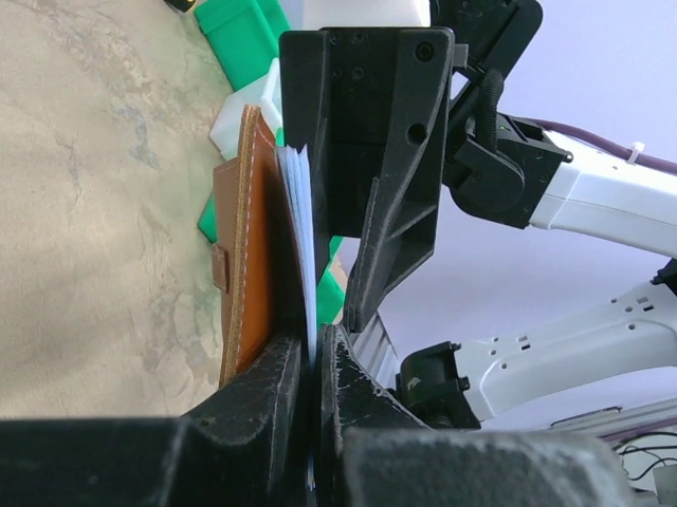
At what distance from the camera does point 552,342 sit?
408 mm

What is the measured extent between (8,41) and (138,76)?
123 millimetres

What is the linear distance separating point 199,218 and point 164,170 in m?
0.05

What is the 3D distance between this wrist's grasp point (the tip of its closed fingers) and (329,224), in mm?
95

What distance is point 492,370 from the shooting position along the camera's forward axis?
1.384 ft

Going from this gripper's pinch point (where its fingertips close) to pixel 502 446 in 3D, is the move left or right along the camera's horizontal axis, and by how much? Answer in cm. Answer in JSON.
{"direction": "right", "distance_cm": 1.9}

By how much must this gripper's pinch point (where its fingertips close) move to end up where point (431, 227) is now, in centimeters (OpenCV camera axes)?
(5.1, -3.8, 7.1)

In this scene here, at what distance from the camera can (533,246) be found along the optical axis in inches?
27.28

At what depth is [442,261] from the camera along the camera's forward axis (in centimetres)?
73.7

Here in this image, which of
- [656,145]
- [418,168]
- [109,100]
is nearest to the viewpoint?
[418,168]

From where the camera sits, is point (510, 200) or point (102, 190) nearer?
point (510, 200)

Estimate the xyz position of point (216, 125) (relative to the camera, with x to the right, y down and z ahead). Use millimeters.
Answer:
(-131, -137, 487)

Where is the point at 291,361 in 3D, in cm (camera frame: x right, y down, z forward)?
(-1.1, 2.4, 10.2)

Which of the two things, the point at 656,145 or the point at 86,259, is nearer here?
the point at 86,259

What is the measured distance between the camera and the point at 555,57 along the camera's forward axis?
63.5 centimetres

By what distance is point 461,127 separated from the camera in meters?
0.28

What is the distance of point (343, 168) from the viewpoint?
22.0 centimetres

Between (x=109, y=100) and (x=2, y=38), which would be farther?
(x=109, y=100)

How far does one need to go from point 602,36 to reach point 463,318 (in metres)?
0.45

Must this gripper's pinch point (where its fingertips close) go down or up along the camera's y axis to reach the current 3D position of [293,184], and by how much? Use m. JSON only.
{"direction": "up", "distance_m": 0.042}

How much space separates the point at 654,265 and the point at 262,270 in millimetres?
723

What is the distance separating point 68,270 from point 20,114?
0.10 m

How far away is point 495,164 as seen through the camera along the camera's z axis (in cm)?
28.1

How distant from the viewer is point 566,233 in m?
0.68

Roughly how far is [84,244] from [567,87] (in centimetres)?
64.1

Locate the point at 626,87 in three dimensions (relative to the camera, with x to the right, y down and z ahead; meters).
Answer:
(0.395, -0.228, 0.620)

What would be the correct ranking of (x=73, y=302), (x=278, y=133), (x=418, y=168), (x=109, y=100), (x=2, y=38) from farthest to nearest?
(x=278, y=133) > (x=109, y=100) > (x=2, y=38) > (x=73, y=302) > (x=418, y=168)
